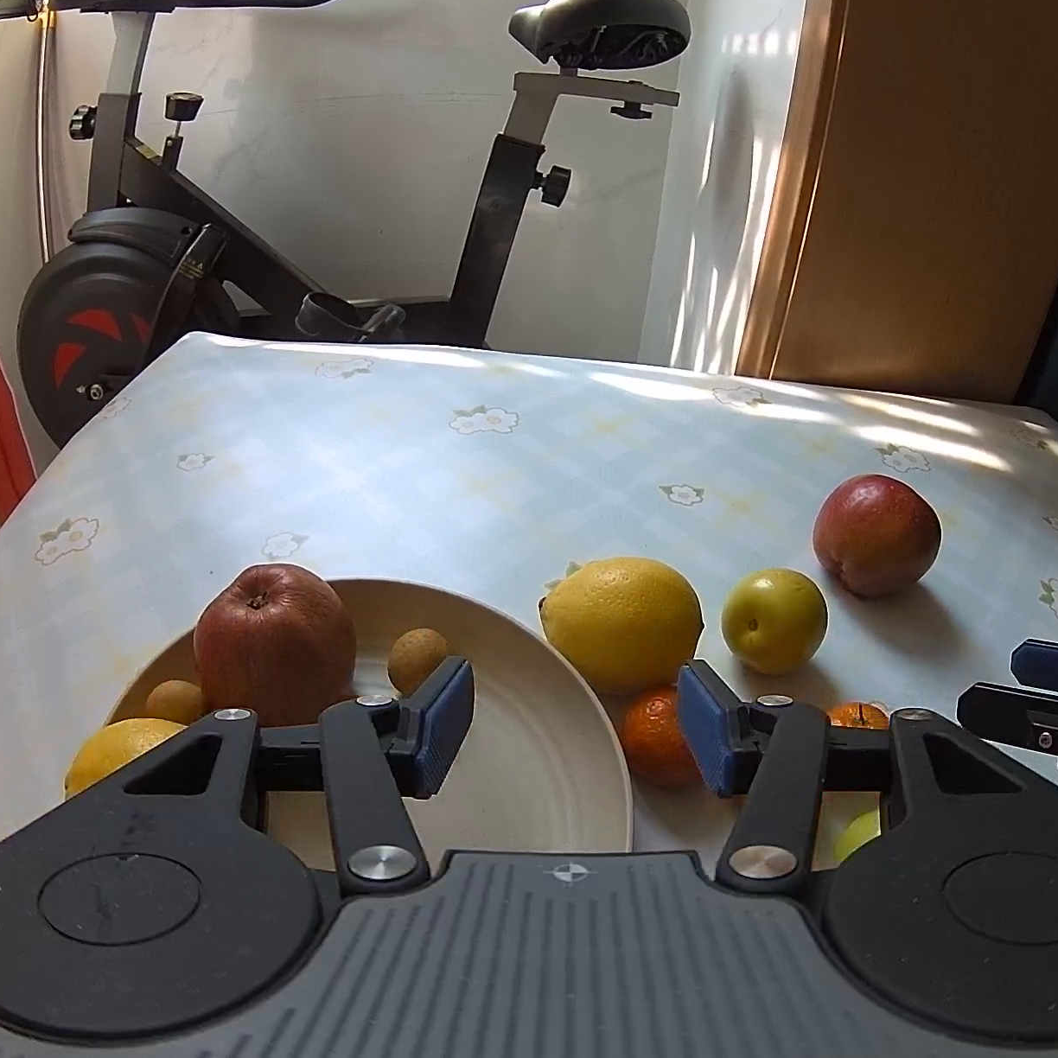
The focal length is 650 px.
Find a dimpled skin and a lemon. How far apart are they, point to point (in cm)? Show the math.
Dimpled skin: at (875, 529), depth ≈ 30.0 cm
Lemon: at (625, 619), depth ≈ 24.0 cm
Gap in the image plane ≈ 13.6 cm
Depth gap = 30.0 − 24.0 = 6.0 cm
Straight-line distance = √(gap in the image plane² + depth gap²) = √(13.6² + 6.0²) = 14.9 cm
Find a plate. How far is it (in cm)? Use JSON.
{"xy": [538, 779], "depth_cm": 22.7}
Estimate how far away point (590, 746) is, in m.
0.225
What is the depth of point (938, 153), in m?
0.427
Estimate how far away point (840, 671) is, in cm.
28.7
